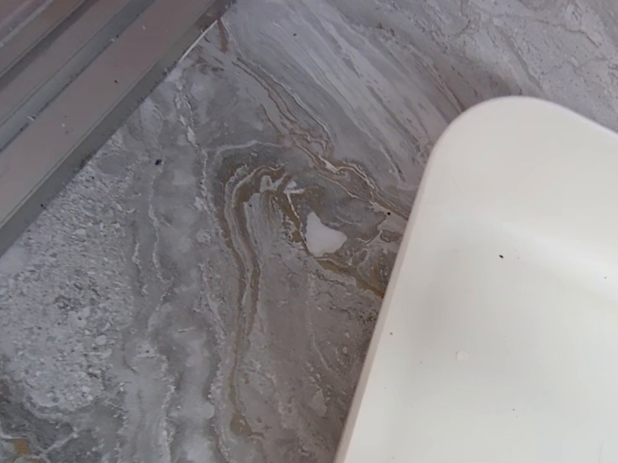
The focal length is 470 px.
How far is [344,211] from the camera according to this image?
0.804ft

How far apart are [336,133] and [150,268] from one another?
108 mm

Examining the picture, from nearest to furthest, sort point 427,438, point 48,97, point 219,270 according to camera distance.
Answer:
point 427,438 → point 219,270 → point 48,97

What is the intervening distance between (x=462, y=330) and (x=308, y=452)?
90mm

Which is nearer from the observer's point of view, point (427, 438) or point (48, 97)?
point (427, 438)

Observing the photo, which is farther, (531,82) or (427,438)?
(531,82)

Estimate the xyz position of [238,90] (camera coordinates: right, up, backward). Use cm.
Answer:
(-3.0, 6.4, -26.7)

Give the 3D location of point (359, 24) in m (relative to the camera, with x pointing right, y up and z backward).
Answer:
(0.032, 0.107, -0.287)

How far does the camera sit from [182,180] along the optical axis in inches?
9.78

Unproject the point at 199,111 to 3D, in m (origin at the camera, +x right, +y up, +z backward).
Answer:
(-0.048, 0.052, -0.262)

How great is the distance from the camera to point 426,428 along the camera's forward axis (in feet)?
0.674

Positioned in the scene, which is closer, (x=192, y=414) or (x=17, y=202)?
(x=192, y=414)

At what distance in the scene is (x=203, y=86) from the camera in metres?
0.267

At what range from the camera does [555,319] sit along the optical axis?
22.5 cm

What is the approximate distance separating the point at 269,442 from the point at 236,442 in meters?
0.013

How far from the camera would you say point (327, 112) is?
265 millimetres

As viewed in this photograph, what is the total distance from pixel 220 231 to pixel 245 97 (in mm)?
68

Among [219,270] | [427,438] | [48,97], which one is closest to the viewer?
[427,438]

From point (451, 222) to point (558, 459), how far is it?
126 mm

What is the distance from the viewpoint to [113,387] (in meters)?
0.214

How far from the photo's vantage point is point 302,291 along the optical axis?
0.754 ft

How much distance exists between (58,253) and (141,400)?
68mm

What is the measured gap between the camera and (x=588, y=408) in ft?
0.678
